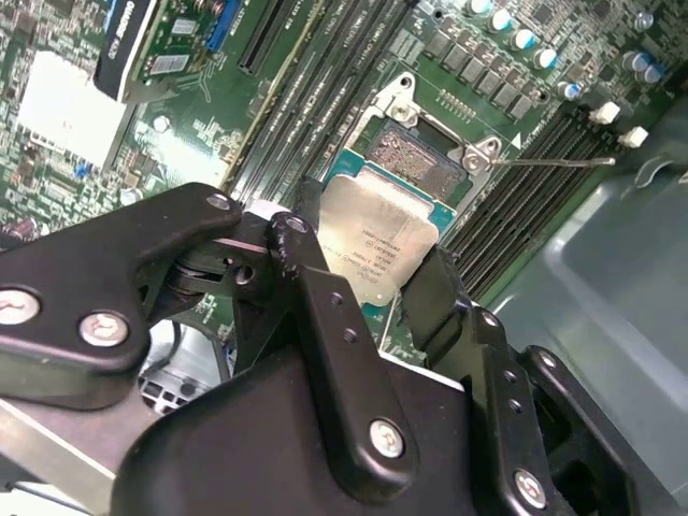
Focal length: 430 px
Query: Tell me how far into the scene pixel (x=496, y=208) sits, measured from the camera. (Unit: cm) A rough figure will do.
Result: 23
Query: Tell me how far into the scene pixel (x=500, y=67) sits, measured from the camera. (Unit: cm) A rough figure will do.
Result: 21
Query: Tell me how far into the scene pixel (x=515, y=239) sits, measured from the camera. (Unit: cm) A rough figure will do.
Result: 25
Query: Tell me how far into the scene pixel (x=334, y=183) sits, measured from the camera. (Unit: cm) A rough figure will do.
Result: 14
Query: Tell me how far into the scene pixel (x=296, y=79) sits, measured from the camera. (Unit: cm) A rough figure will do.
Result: 21
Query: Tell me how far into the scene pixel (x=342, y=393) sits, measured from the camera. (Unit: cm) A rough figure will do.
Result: 6
